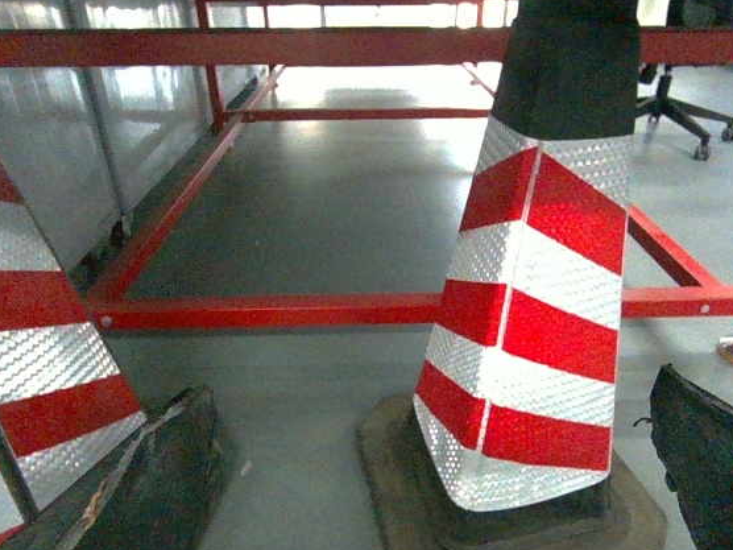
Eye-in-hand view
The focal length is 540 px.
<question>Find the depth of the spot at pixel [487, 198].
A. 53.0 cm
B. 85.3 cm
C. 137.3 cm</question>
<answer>A</answer>
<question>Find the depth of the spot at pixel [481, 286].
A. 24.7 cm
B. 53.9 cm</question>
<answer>B</answer>
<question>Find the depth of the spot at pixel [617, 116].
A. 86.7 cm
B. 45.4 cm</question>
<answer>B</answer>
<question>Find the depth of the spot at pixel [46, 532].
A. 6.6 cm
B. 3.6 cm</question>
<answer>A</answer>
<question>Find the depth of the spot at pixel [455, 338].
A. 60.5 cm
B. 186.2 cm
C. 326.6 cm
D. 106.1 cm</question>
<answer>A</answer>
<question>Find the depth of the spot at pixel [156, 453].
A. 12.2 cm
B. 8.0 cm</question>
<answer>B</answer>
